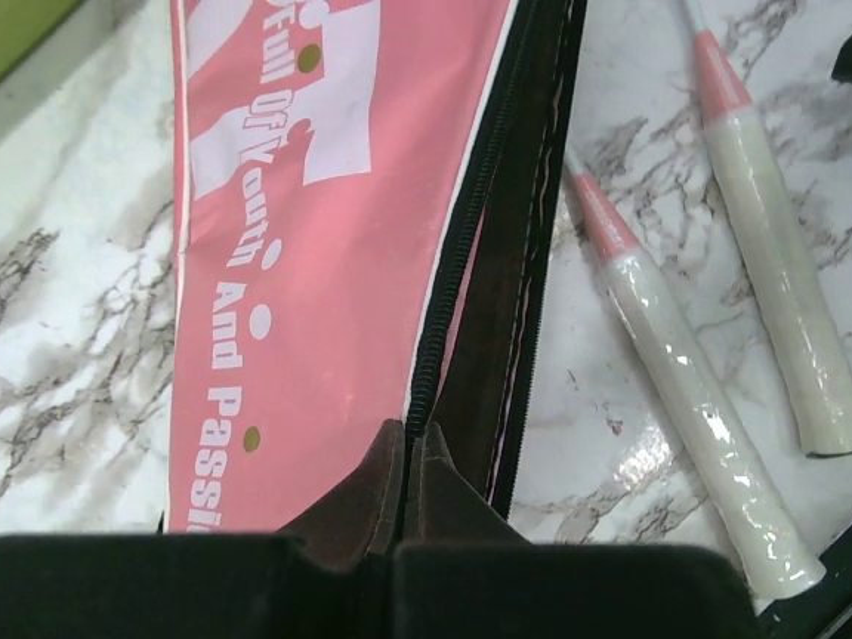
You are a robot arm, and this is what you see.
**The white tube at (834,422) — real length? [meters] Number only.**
0.160

